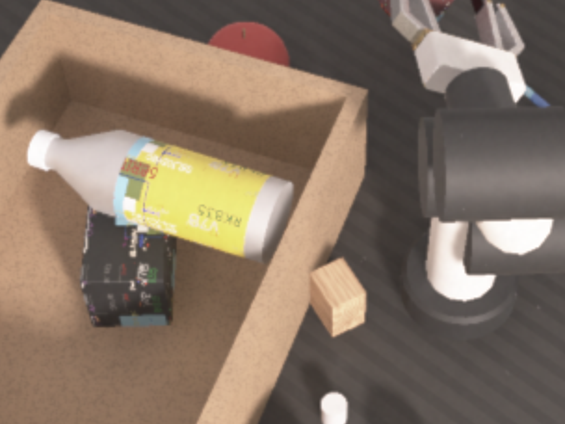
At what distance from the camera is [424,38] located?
1.071 m

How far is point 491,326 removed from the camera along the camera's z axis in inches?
41.67

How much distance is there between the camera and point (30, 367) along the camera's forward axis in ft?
3.498

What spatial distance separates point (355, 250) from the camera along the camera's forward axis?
1125 millimetres

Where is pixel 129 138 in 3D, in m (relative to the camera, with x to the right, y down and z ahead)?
(-0.120, -0.058, 1.026)

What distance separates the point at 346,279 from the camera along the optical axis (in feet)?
3.451

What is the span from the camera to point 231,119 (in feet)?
3.797

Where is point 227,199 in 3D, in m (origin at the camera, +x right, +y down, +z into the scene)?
(-0.042, -0.009, 0.991)

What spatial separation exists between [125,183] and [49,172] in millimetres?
193

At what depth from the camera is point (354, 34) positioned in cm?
127.2

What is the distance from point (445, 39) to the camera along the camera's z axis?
1.065m

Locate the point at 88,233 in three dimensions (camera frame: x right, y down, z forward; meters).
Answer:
(-0.156, 0.017, 1.054)

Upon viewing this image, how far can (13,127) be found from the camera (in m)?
1.132
